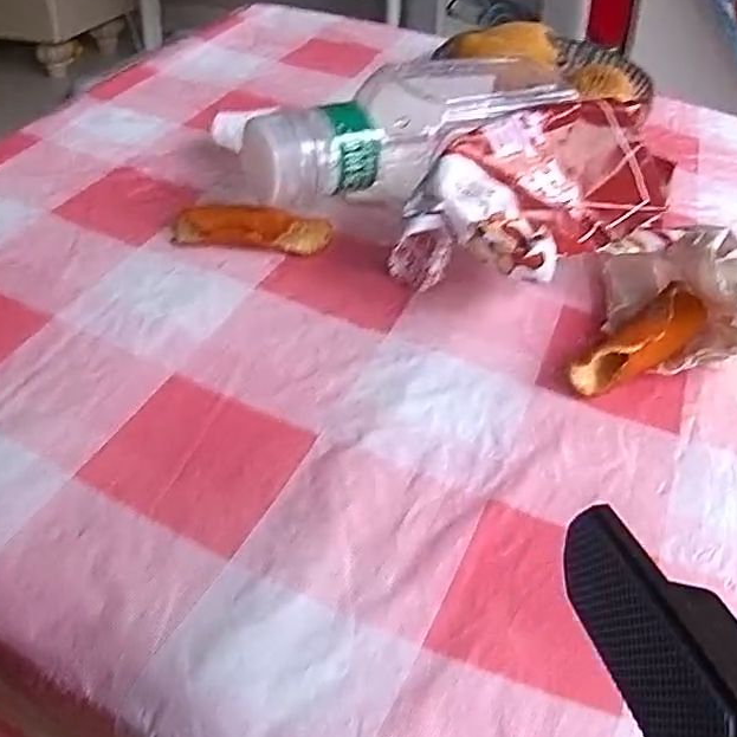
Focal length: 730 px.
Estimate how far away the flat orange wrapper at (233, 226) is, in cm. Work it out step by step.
Physical span ≈ 6.8 cm
Edge pixels: (175, 221), (332, 236)
Span in pixels = √((332 − 175)² + (236 − 221)²) = 158 px
Distance = focal length × physical span ÷ span in pixels = 730 × 6.8 ÷ 158 = 31.4 cm
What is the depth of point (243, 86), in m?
0.44
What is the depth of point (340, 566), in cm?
19.0
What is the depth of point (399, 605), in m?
0.18
